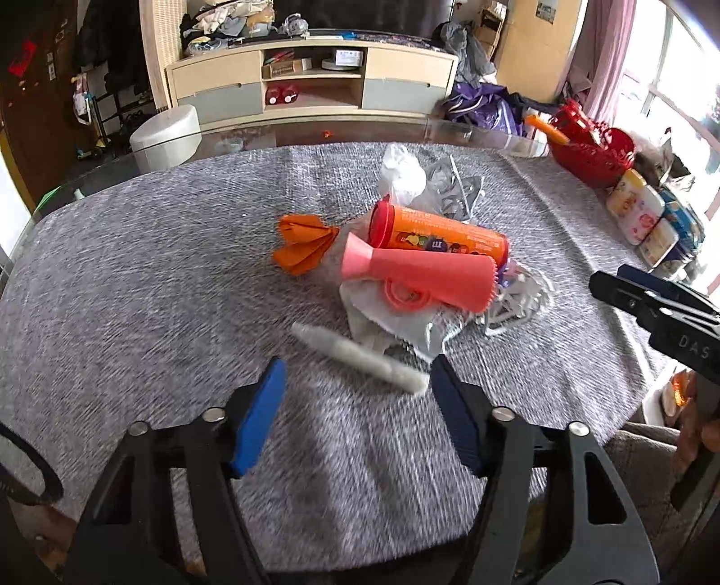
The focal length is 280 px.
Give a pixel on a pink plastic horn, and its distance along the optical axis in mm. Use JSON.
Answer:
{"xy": [418, 274], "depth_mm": 153}

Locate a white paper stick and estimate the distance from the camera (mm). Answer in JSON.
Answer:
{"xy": [355, 355], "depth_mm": 162}

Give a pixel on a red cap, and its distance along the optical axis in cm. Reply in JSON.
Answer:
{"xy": [382, 223], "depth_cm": 15.6}

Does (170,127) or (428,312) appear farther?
(170,127)

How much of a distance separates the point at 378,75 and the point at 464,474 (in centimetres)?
150.0

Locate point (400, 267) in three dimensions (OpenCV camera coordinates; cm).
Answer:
(2.2, -1.3, 15.4)

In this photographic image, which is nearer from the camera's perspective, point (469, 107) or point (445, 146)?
point (445, 146)

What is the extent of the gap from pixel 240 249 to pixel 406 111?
1.45 meters

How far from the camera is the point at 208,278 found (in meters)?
0.19

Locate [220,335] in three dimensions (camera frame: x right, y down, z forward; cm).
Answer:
(-9.1, 3.0, 16.2)

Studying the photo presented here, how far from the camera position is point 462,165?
0.32 metres

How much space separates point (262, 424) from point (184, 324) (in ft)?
0.40

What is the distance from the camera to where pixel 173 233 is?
210mm

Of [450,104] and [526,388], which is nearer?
[526,388]

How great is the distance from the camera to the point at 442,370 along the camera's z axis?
10.0 cm

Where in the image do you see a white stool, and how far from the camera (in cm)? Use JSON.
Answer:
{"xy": [164, 134], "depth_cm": 73.4}

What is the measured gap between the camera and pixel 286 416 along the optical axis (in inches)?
5.47

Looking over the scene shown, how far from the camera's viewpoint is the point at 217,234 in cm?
21.2

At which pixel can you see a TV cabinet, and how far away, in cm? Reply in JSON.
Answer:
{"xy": [311, 85], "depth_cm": 123.9}

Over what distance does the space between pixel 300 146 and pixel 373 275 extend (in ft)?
0.78

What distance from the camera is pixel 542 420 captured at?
0.14m

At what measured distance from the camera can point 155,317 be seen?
0.532 feet

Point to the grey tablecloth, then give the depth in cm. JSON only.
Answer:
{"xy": [134, 288], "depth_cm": 17.3}
